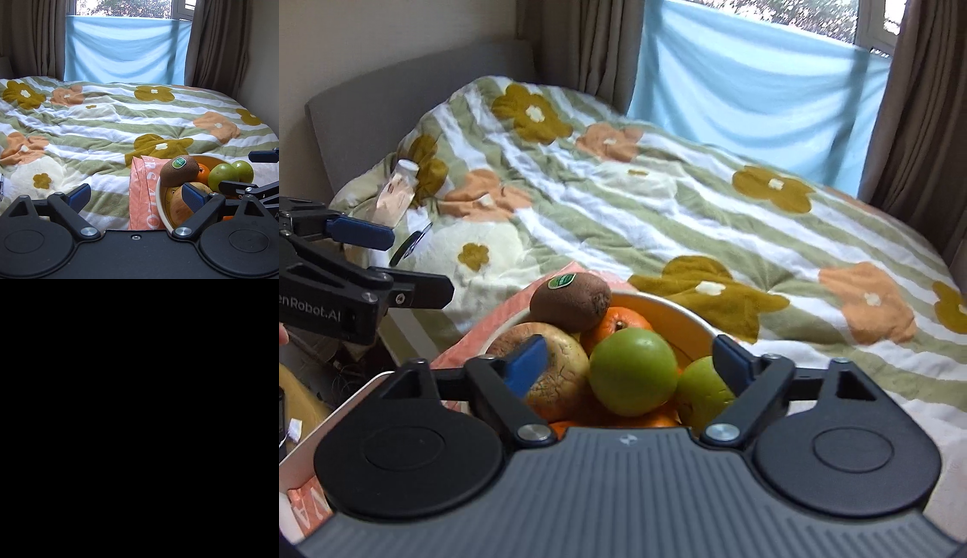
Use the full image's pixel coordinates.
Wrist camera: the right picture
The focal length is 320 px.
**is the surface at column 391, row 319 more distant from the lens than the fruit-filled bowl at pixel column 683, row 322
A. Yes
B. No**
A

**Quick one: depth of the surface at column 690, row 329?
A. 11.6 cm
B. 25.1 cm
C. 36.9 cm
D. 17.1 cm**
B

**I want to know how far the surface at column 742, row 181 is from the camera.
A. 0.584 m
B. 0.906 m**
B

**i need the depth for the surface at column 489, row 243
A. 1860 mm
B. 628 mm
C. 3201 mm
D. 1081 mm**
B

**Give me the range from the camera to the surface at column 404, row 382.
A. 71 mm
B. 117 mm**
A

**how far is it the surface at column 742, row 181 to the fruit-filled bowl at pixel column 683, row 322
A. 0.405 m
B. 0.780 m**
B

